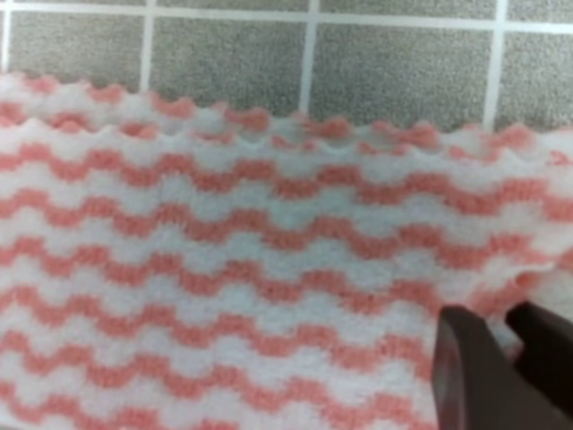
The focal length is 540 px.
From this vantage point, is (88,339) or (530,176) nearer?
(530,176)

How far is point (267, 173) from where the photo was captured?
14.9cm

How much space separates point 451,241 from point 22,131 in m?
0.127

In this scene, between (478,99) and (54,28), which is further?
(54,28)

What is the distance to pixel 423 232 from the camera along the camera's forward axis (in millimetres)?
140

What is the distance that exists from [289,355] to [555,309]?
0.222ft

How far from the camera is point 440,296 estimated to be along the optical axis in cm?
14.0

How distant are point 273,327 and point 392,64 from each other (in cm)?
7.7

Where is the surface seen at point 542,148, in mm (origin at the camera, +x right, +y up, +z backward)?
(64, 20, -133)

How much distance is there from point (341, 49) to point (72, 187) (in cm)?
8.7

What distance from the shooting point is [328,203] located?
0.146m

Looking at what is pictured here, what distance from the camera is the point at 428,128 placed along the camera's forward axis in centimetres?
14.0

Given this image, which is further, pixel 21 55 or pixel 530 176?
pixel 21 55

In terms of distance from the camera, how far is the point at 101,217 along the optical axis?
0.524 ft

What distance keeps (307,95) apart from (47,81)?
0.258ft

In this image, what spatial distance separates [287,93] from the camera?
149 millimetres

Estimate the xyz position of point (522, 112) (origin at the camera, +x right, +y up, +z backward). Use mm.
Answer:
(61, 29, -136)

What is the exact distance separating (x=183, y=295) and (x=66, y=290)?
37 mm

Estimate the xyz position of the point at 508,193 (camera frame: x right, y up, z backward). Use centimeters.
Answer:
(5.7, 0.9, -13.5)

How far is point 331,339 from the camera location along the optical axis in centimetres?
14.6

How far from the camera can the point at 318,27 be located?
146 mm
